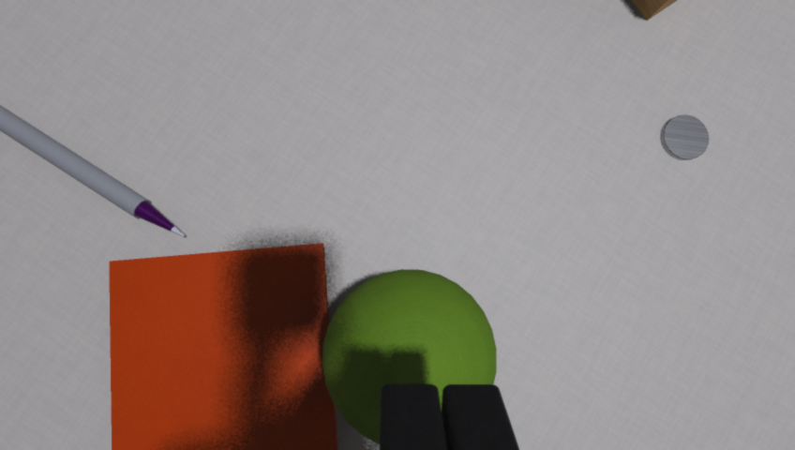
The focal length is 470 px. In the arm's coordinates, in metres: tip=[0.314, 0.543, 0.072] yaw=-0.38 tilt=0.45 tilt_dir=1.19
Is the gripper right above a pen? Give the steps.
Pen: at (82, 170)
Going straight down, the gripper lands at: (420, 369)
Error right in the image ≈ -0.126 m
Error up in the image ≈ 0.066 m
Image right, in the arm's axes = (cos(yaw), sin(yaw)) = (cos(-0.38), sin(-0.38)) = (0.929, -0.371)
Image up, in the arm's axes = (-sin(yaw), cos(yaw)) = (0.371, 0.929)
Move = error right * image right + error up * image up = -0.126 * (0.929, -0.371) + 0.066 * (0.371, 0.929) = (-0.093, 0.108) m
Target = tip + move = (0.314, 0.543) + (-0.093, 0.108) = (0.221, 0.651) m
Length of the move = sqrt((-0.093)^2 + 0.108^2) = 0.143 m
Lined up (within 0.02 m)? 0.143 >= 0.02, so no
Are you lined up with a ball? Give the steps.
Ball: at (403, 342)
Going straight down, the gripper lands at: (420, 369)
Error right in the image ≈ -0.004 m
Error up in the image ≈ 0.008 m
Image right, in the arm's axes = (cos(yaw), sin(yaw)) = (cos(-0.38), sin(-0.38)) = (0.929, -0.371)
Image up, in the arm's axes = (-sin(yaw), cos(yaw)) = (0.371, 0.929)
Move = error right * image right + error up * image up = -0.004 * (0.929, -0.371) + 0.008 * (0.371, 0.929) = (-0.001, 0.009) m
Target = tip + move = (0.314, 0.543) + (-0.001, 0.009) = (0.313, 0.552) m
Length of the move = sqrt((-0.001)^2 + 0.009^2) = 0.009 m
Lined up (within 0.02 m)? 0.009 < 0.02, so yes
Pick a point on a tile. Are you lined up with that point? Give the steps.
Tile: at (220, 352)
Going straight down, the gripper lands at: (420, 369)
Error right in the image ≈ -0.071 m
Error up in the image ≈ -0.003 m
Image right, in the arm's axes = (cos(yaw), sin(yaw)) = (cos(-0.38), sin(-0.38)) = (0.929, -0.371)
Image up, in the arm's axes = (-sin(yaw), cos(yaw)) = (0.371, 0.929)
Move = error right * image right + error up * image up = -0.071 * (0.929, -0.371) + (-0.003) * (0.371, 0.929) = (-0.067, 0.024) m
Target = tip + move = (0.314, 0.543) + (-0.067, 0.024) = (0.247, 0.567) m
Length of the move = sqrt((-0.067)^2 + 0.024^2) = 0.071 m
Lined up (within 0.02 m)? 0.071 >= 0.02, so no
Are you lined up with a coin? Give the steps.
Coin: at (684, 137)
Going straight down, the gripper lands at: (420, 369)
Error right in the image ≈ 0.114 m
Error up in the image ≈ 0.084 m
Image right, in the arm's axes = (cos(yaw), sin(yaw)) = (cos(-0.38), sin(-0.38)) = (0.929, -0.371)
Image up, in the arm's axes = (-sin(yaw), cos(yaw)) = (0.371, 0.929)
Move = error right * image right + error up * image up = 0.114 * (0.929, -0.371) + 0.084 * (0.371, 0.929) = (0.137, 0.036) m
Target = tip + move = (0.314, 0.543) + (0.137, 0.036) = (0.451, 0.579) m
Length of the move = sqrt(0.137^2 + 0.036^2) = 0.142 m
Lined up (within 0.02 m)? 0.142 >= 0.02, so no
